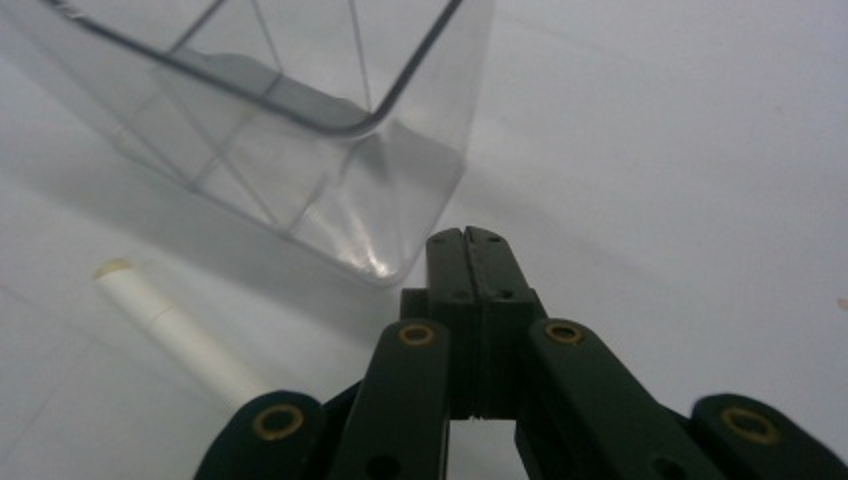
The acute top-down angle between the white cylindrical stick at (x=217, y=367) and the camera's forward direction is 53 deg.
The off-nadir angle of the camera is 22 deg.
